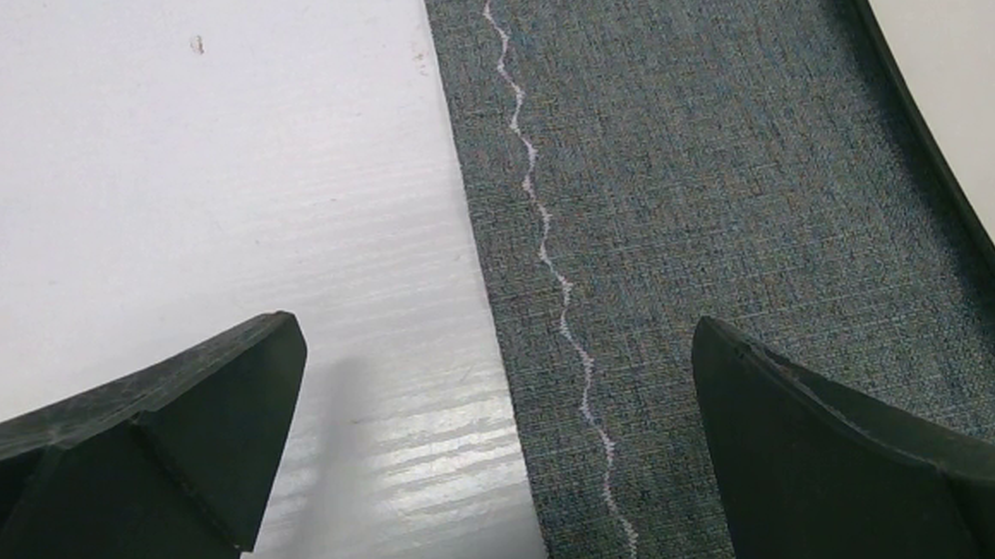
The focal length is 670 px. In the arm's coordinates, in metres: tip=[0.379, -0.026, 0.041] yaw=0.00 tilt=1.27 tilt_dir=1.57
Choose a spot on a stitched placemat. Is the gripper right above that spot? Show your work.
Stitched placemat: at (688, 144)
Where the gripper would land: (497, 360)
Offset right in the picture ~ 0.056 m
Offset up in the picture ~ 0.067 m
Picture right, in the arm's axes = (cos(yaw), sin(yaw)) = (cos(0.00), sin(0.00)) = (1.000, 0.000)
Picture up, in the arm's axes = (-sin(yaw), cos(yaw)) = (0.000, 1.000)
Move = offset right * picture right + offset up * picture up = 0.056 * (1.000, 0.000) + 0.067 * (0.000, 1.000) = (0.056, 0.067) m
New position = tip + move = (0.379, -0.026) + (0.056, 0.067) = (0.435, 0.041) m
Length of the move = sqrt(0.056**2 + 0.067**2) = 0.087 m
Lined up (within 0.02 m)? 0.087 >= 0.02, so no
